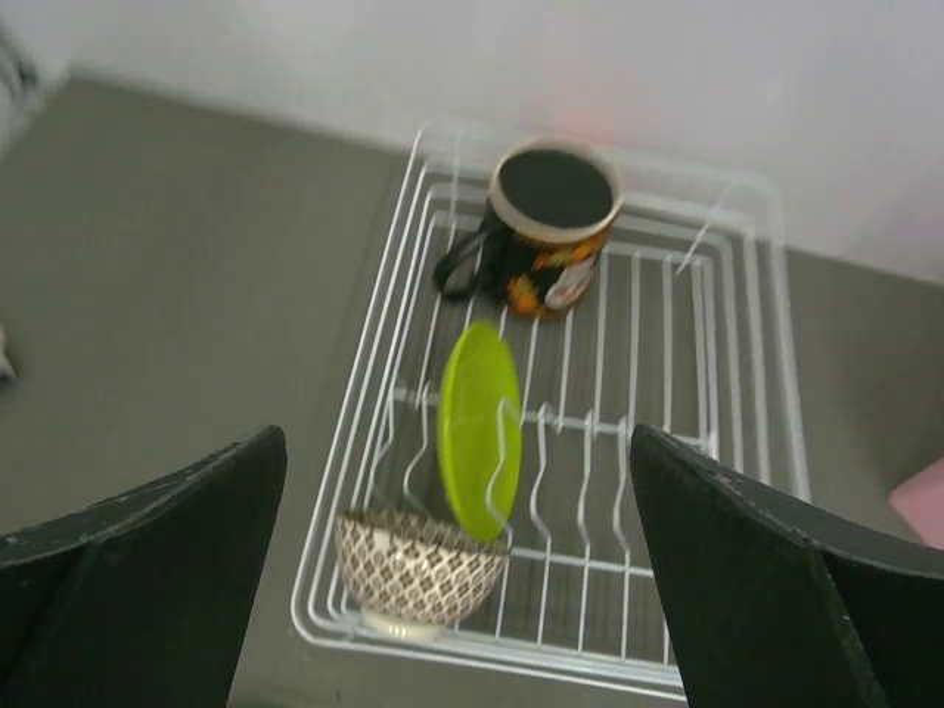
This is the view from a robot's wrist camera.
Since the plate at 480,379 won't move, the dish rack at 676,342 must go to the left in the image to meet it.
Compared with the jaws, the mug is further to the right in the image.
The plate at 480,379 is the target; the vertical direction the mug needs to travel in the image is down.
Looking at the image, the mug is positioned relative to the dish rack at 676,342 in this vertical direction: up.
